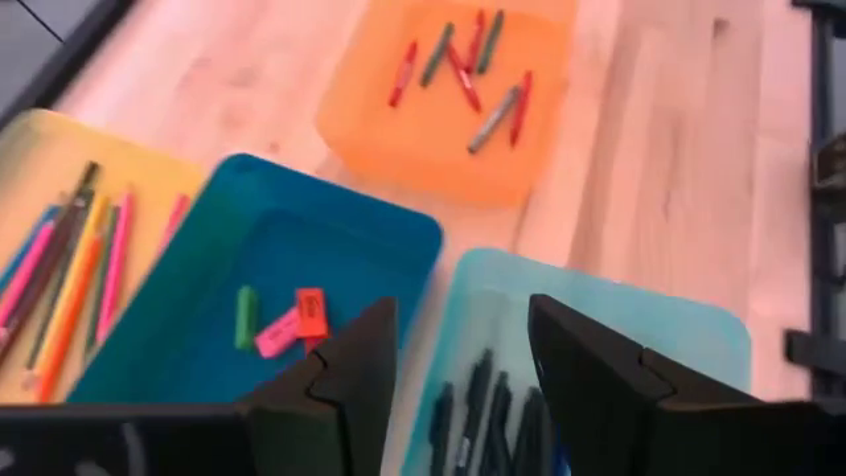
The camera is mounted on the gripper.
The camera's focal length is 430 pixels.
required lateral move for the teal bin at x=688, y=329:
right
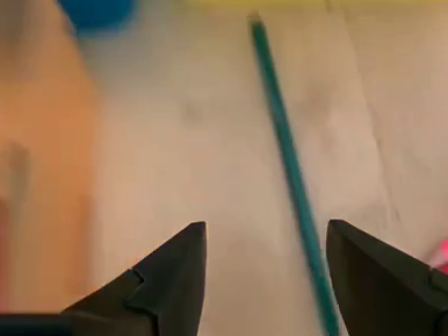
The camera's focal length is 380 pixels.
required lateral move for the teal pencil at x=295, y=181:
right
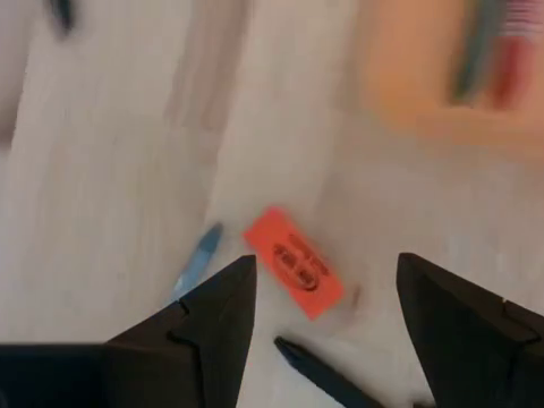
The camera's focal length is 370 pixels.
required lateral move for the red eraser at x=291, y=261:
left
